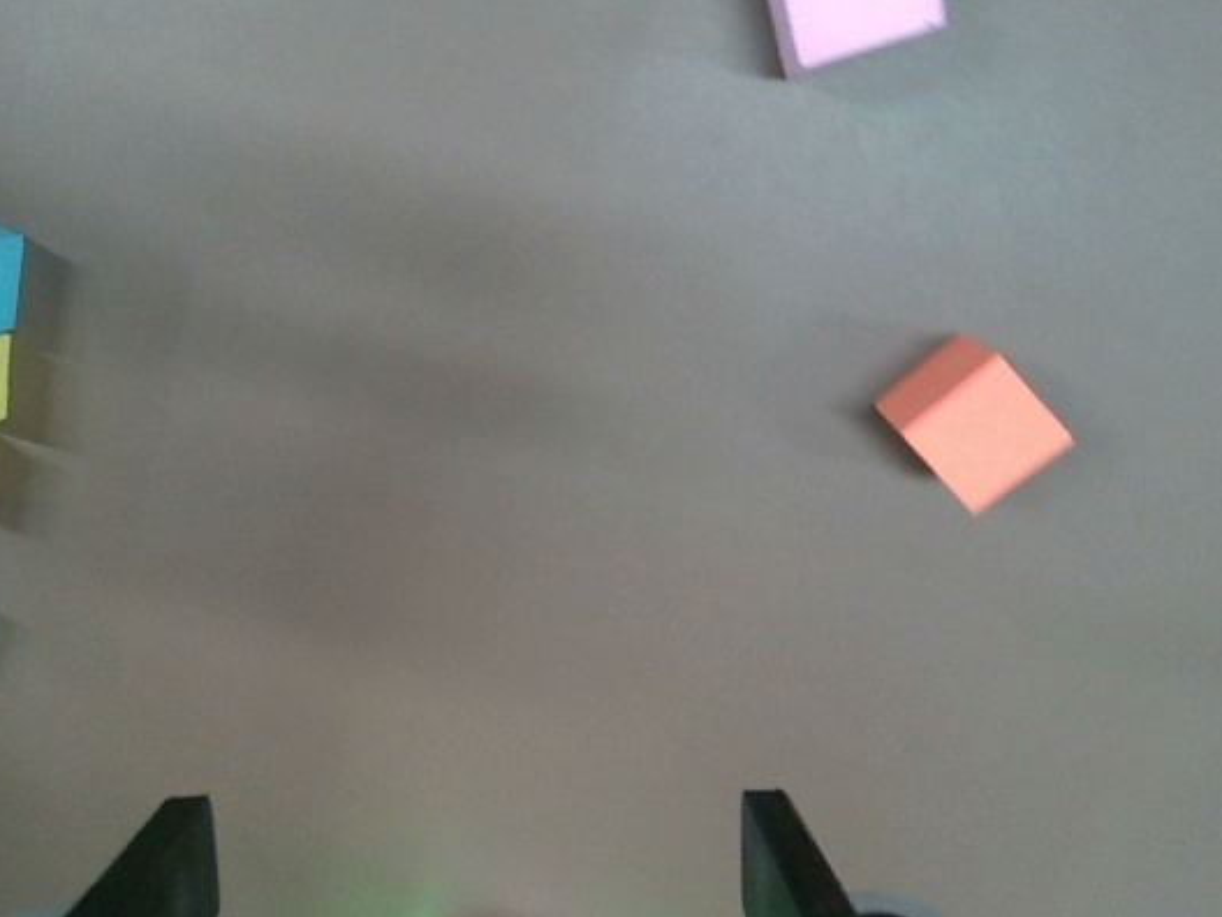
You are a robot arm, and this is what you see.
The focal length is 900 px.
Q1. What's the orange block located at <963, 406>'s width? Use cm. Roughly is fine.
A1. 6 cm

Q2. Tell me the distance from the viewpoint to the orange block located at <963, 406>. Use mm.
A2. 439 mm

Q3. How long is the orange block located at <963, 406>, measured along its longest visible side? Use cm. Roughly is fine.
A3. 8 cm

